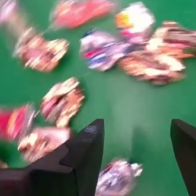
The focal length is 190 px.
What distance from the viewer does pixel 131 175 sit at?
0.455 feet

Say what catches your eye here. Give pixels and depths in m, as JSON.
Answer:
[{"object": "sweet", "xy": [115, 177], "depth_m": 0.142}]

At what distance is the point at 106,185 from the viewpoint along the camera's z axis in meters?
0.143

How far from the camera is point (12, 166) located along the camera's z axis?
18.8 cm

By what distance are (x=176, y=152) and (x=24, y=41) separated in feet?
0.601

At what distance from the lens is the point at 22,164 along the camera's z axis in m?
0.185

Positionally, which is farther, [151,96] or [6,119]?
[6,119]

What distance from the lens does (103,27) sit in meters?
0.191

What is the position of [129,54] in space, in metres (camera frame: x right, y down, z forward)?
(0.027, -0.037, 0.161)

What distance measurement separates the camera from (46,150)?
6.52 inches

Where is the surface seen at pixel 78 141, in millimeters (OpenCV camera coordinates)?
(-7, 17, 77)

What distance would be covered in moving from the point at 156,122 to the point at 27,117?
118 millimetres

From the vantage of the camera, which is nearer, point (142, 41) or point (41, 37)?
point (142, 41)

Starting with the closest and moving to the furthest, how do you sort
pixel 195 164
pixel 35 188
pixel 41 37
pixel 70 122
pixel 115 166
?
pixel 35 188 → pixel 195 164 → pixel 115 166 → pixel 70 122 → pixel 41 37

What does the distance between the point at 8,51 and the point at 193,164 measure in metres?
0.213

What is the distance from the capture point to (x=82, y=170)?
0.065 meters

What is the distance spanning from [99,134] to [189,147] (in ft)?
0.132

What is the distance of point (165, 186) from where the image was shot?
5.54 inches
